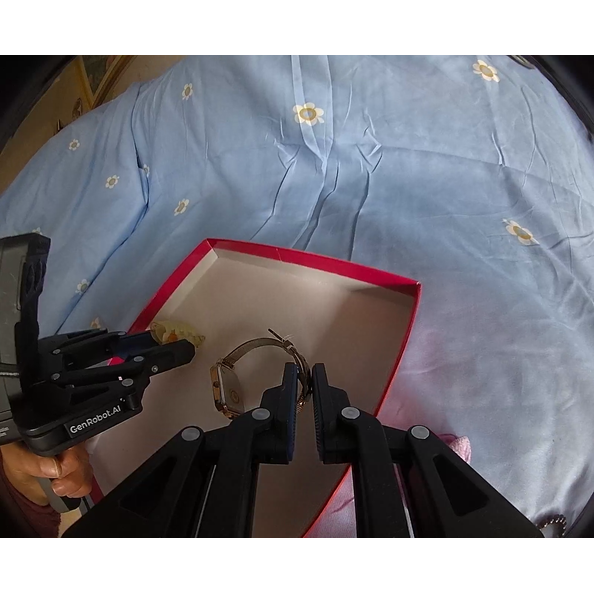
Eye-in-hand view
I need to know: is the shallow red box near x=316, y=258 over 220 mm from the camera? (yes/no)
No.
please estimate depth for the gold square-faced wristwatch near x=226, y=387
128 mm.
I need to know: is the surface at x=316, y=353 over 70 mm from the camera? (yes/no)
Yes.
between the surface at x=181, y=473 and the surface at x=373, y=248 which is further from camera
The surface at x=373, y=248.
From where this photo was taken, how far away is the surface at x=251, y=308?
188 mm.
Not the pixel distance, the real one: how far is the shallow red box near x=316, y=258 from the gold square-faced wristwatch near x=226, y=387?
111 mm.
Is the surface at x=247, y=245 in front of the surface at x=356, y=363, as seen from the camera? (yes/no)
No.
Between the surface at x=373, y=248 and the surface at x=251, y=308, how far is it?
122 mm.
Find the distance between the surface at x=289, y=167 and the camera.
304 mm.
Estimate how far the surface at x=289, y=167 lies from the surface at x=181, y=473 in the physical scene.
371 mm.
